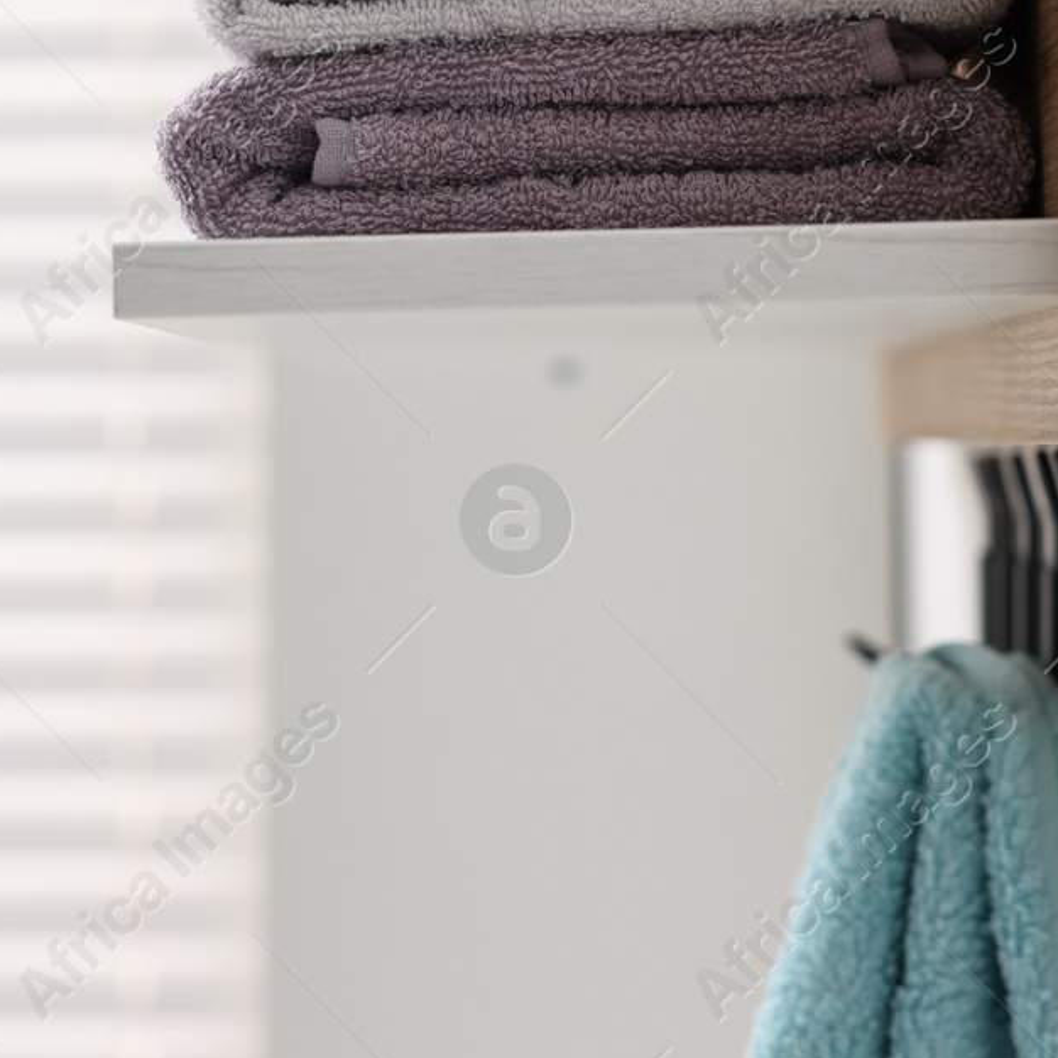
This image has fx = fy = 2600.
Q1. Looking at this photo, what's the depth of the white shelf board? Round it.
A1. Approximately 55cm.

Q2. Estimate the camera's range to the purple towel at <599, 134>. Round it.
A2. Approximately 58cm.

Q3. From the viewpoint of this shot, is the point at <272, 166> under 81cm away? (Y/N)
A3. Y.

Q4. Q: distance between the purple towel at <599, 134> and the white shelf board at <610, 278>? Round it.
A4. Approximately 4cm.

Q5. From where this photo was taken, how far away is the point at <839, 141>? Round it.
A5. Approximately 57cm.

